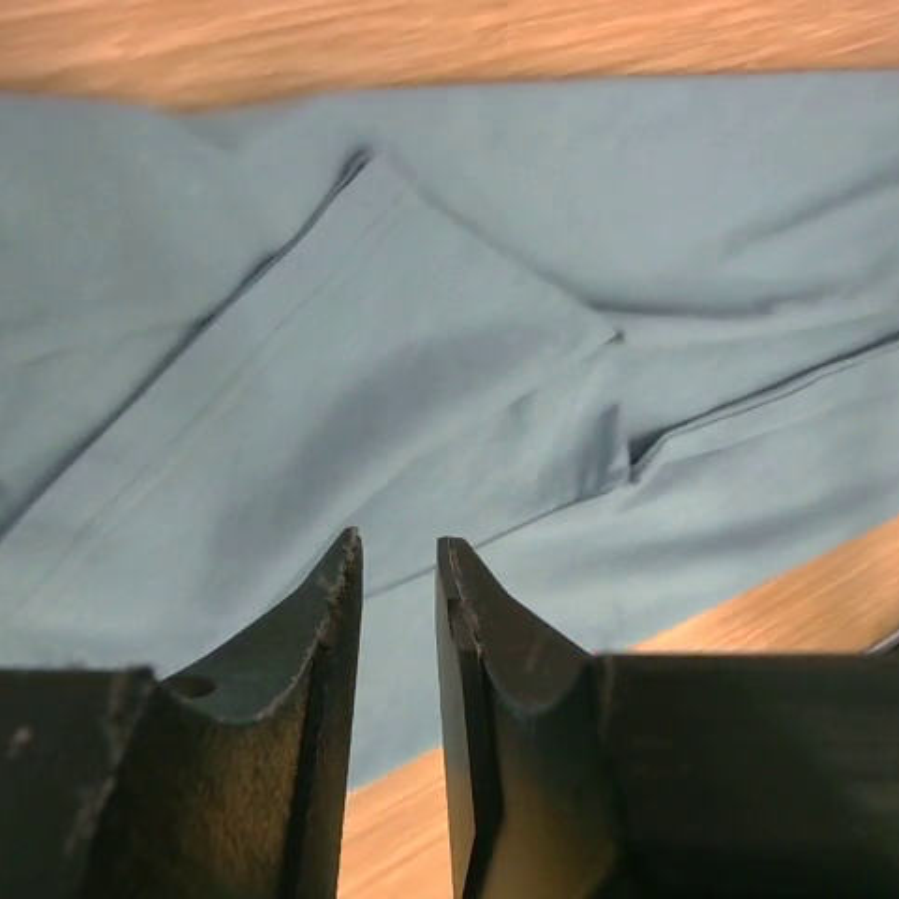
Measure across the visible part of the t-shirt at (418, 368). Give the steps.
Physical size ~ 27.2 cm
Opposite edges: (414, 91), (425, 749)
Apparent size = sqrt((425 - 414)**2 + (749 - 91)**2) = 658 px
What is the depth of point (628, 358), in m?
0.322
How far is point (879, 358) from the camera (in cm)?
39.9
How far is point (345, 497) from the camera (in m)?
0.268
